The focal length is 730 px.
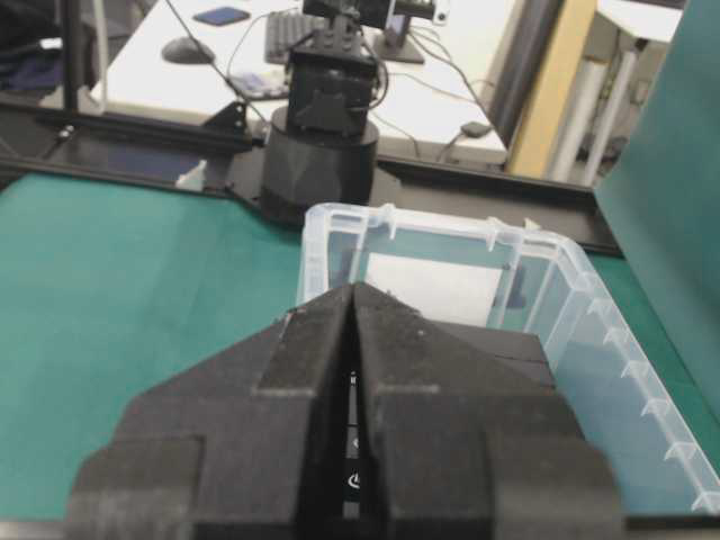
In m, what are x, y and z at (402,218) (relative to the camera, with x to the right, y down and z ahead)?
(0.031, -0.041, 0.495)

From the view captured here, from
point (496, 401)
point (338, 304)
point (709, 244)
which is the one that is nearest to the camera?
point (496, 401)

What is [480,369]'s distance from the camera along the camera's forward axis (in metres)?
0.10

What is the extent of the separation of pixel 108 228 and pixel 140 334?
0.549ft

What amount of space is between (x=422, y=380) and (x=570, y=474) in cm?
2.4

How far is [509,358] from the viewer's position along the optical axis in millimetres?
456

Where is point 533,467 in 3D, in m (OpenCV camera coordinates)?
(0.019, 0.020, 0.079)

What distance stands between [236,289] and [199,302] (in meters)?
0.04

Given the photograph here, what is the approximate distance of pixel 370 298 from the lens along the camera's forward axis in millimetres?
141

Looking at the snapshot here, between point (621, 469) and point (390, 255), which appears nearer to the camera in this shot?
point (621, 469)

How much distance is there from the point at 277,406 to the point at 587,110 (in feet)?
8.01

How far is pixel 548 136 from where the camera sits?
2064 mm

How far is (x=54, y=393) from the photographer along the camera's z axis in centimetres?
51.3

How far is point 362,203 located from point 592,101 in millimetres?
1776

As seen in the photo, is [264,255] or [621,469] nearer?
[621,469]

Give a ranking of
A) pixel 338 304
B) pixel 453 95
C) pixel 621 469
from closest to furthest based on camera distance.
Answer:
pixel 338 304
pixel 621 469
pixel 453 95

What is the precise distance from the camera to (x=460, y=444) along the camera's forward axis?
0.264ft

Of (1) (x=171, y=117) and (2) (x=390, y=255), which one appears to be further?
(1) (x=171, y=117)

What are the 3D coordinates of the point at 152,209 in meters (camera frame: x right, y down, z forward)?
(-0.207, -0.071, 0.745)

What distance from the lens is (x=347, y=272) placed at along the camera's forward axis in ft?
1.70

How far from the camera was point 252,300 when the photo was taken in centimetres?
64.0

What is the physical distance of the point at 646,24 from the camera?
6.672 ft

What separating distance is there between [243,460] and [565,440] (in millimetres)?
35
